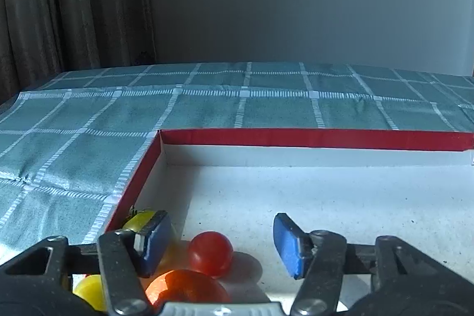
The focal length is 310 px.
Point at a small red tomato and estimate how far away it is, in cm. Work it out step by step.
Location: (210, 250)
Opposite edges: (189, 244), (231, 261)
Apparent span = √((231 - 189)² + (261 - 244)²) = 45 px
True span ≈ 2.5 cm
Distance from the camera = focal length × true span / apparent span = 310 × 2.5 / 45 = 17.2 cm
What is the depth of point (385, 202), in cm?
20.9
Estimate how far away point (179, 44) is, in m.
1.177
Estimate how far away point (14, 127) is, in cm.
35.8
